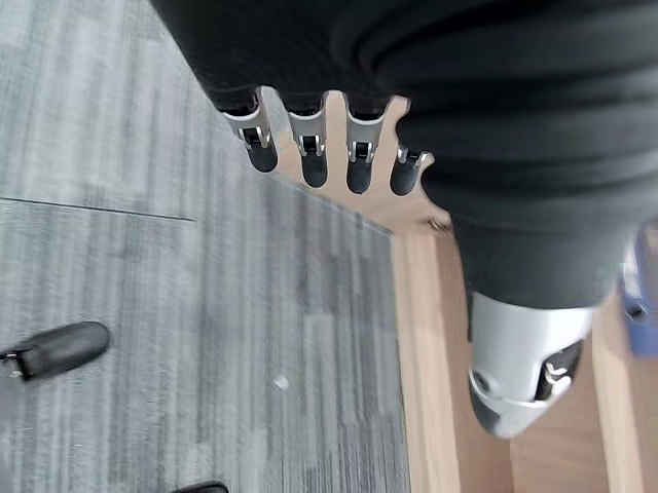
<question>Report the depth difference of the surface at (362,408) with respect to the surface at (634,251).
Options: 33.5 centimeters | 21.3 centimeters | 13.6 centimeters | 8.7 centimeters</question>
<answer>21.3 centimeters</answer>
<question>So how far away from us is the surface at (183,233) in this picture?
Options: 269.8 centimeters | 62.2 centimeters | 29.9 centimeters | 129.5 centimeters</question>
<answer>62.2 centimeters</answer>
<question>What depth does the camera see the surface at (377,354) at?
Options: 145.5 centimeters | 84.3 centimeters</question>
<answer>84.3 centimeters</answer>
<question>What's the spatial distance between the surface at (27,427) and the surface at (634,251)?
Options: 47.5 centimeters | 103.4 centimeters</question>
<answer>103.4 centimeters</answer>
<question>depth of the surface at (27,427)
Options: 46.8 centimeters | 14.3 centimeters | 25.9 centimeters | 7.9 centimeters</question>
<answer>46.8 centimeters</answer>
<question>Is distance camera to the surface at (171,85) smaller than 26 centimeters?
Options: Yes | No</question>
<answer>No</answer>
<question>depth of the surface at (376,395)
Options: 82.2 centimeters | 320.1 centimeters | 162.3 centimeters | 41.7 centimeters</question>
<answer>82.2 centimeters</answer>
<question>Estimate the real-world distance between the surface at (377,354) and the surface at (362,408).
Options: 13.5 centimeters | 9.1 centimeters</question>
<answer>13.5 centimeters</answer>
